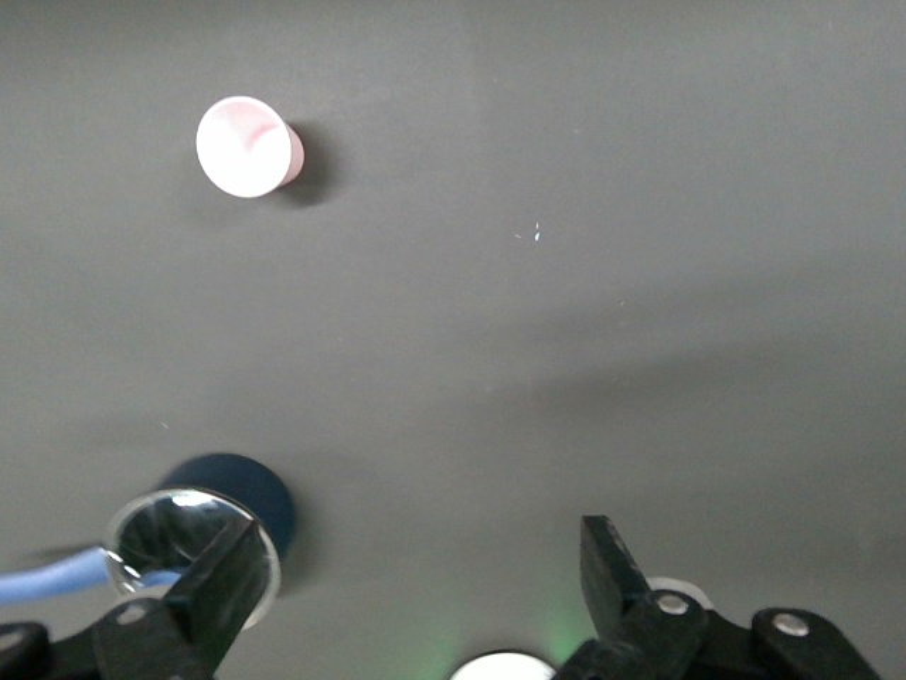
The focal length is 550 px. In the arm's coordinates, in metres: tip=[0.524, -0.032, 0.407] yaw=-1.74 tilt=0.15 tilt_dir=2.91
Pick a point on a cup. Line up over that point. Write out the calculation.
Cup: pixel (249, 152)
Where the gripper would land: (451, 311)
Error right in the image: about -0.179 m
Error up in the image: about 0.155 m
Image right, in the arm's axes = (cos(yaw), sin(yaw)) = (cos(-1.74), sin(-1.74)) = (-0.168, -0.986)
Image up, in the arm's axes = (-sin(yaw), cos(yaw)) = (0.986, -0.168)
Move = error right * image right + error up * image up = -0.179 * (-0.168, -0.986) + 0.155 * (0.986, -0.168) = (0.183, 0.150) m
Target = tip + move = (0.524, -0.032) + (0.183, 0.150) = (0.707, 0.118) m
Distance to move = sqrt(0.183^2 + 0.150^2) = 0.237 m
Lined up to begin with (within 0.02 m)? 0.237 >= 0.02, so no
